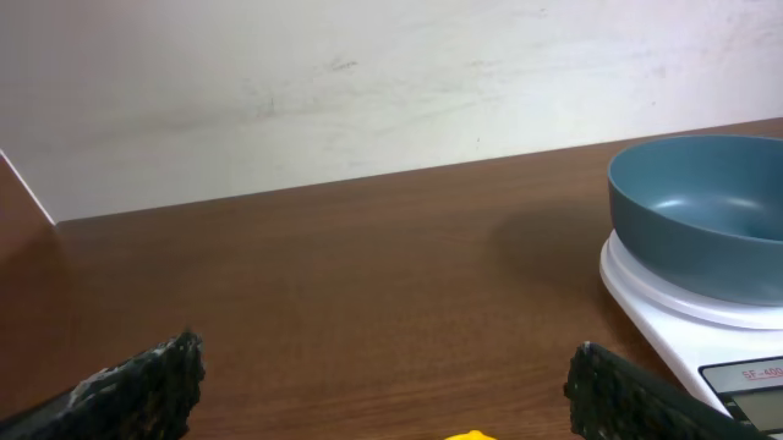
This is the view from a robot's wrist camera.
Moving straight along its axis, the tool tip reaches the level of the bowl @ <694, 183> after 10 in.
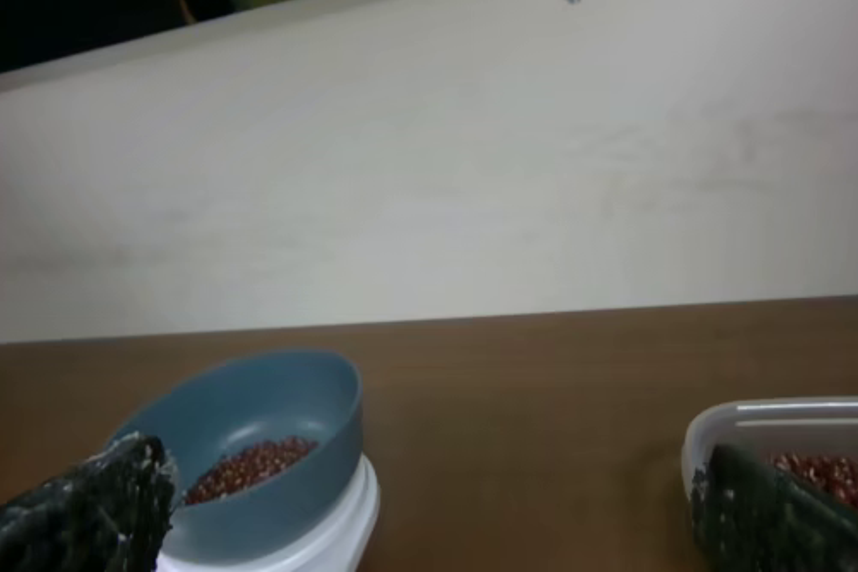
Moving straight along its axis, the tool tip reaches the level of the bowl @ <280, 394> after 11 in.
